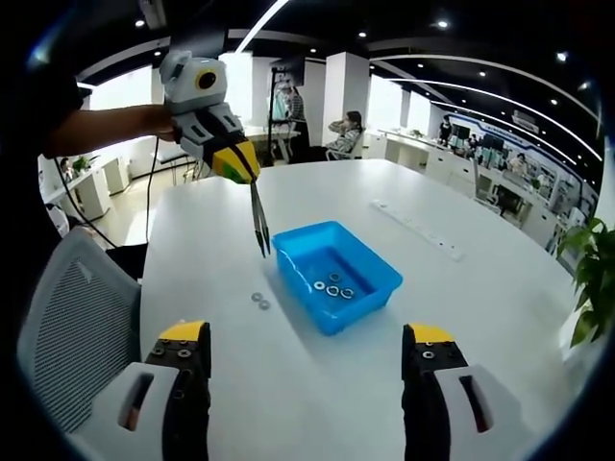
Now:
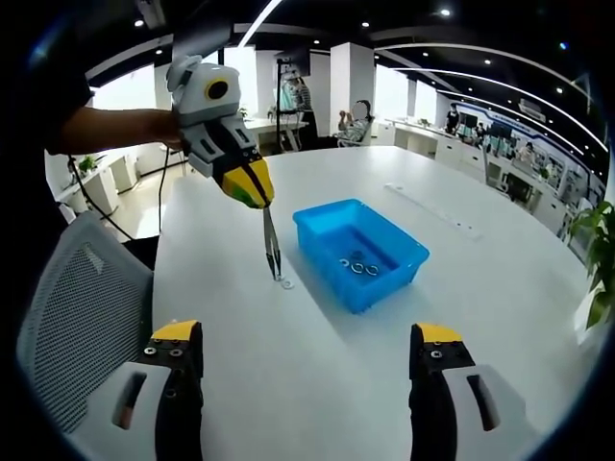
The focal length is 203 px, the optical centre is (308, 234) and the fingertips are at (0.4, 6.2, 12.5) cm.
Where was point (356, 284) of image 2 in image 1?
[328, 309]
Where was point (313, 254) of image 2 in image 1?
[290, 277]
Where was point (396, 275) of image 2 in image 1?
[370, 299]
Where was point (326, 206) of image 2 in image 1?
[305, 229]
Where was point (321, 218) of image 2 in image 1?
[300, 240]
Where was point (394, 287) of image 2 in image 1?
[368, 311]
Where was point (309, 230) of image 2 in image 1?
[288, 253]
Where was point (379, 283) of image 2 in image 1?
[352, 308]
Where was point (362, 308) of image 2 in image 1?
[335, 331]
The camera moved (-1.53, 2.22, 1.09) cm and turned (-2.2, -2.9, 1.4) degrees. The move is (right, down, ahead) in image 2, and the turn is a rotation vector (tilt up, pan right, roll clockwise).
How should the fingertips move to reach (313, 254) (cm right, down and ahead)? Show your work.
Match in image 1: (290, 277)
Lens distortion: too large to triangulate
Depth by eye ≈ 27.3 cm
Right of the camera = (x - centre x) * depth / focal length = (313 - 308) * 27.3 / 203 = 0.7 cm
Down from the camera = (y - centre y) * depth / focal length = (254 - 234) * 27.3 / 203 = 2.7 cm
From the fingertips = (right, down, depth) - fingertips = (0.7, 2.7, 27.3) - (0.4, 6.2, 12.5) = (0.3, -3.5, 14.8) cm
Would the fingertips close on that exact spot? no
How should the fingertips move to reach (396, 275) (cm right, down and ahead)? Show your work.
Match in image 1: (370, 299)
Lens distortion: too large to triangulate
Depth by eye ≈ 19.7 cm
Right of the camera ≈ 9.2 cm
Down from the camera ≈ 4.3 cm
From the fingertips = (right, down, depth) - fingertips = (9.2, 4.3, 19.7) - (0.4, 6.2, 12.5) = (8.8, -1.9, 7.2) cm
Would the fingertips close on that exact spot? no
